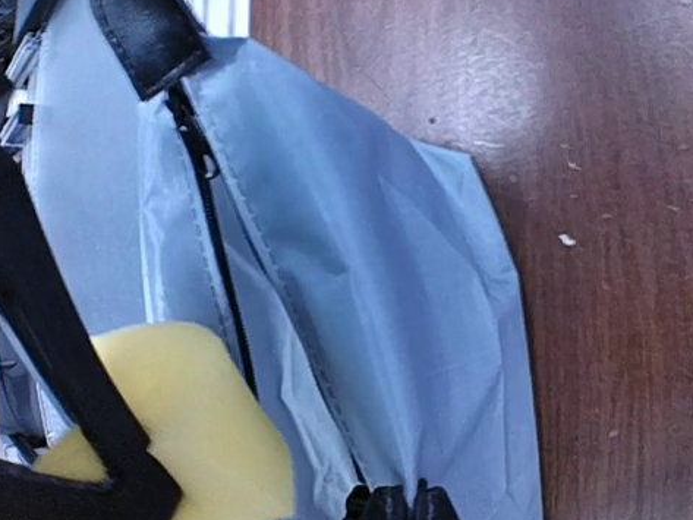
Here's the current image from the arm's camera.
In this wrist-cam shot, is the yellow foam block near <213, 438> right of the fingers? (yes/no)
no
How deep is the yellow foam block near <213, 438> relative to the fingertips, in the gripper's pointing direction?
Estimated 0.9 centimetres.
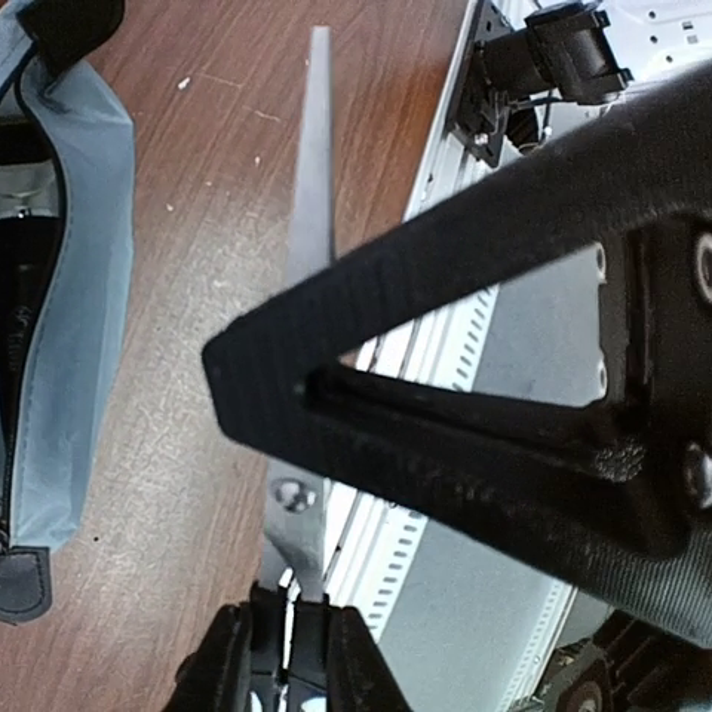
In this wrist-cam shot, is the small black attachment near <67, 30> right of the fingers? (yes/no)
no
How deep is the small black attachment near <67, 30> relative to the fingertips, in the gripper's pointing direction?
Estimated 10.5 centimetres.
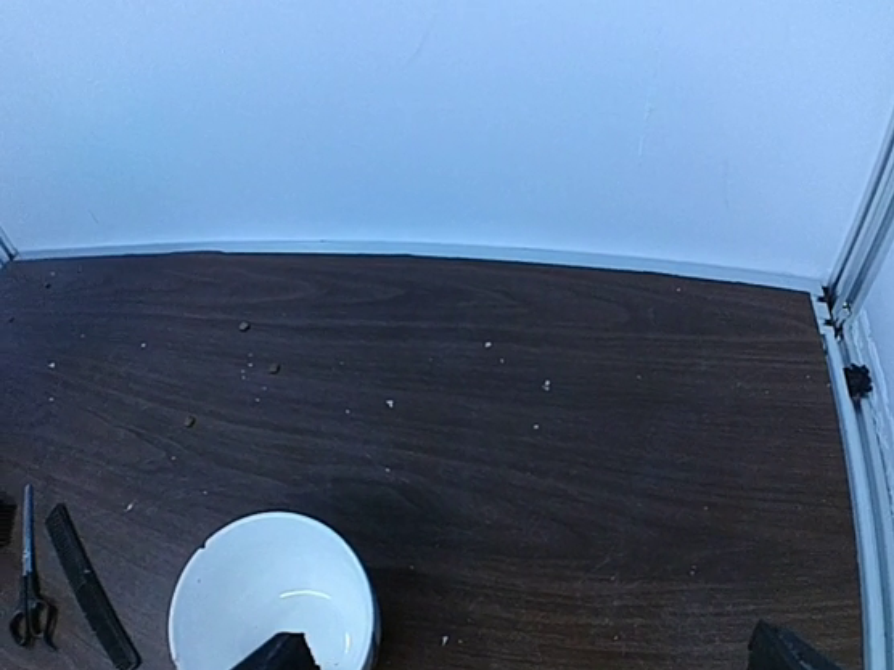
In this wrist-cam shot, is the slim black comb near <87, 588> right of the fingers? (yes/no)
no
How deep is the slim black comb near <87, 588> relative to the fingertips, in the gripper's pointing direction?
Estimated 14.0 centimetres.
